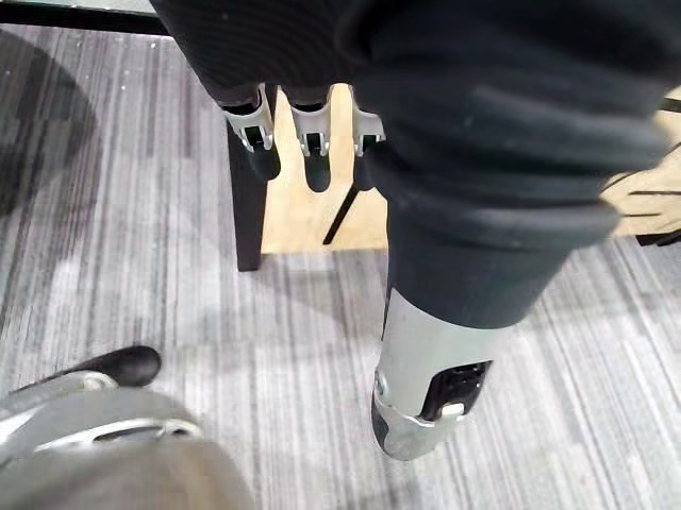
the spot at (x=293, y=24) depth (mm) = 65
depth of the spot at (x=347, y=335) (mm) = 630
measured depth of the spot at (x=27, y=168) (mm) = 569
the spot at (x=92, y=135) z-depth (mm) = 624
direct distance the spot at (x=451, y=247)–the spot at (x=347, y=335) (mm) = 580
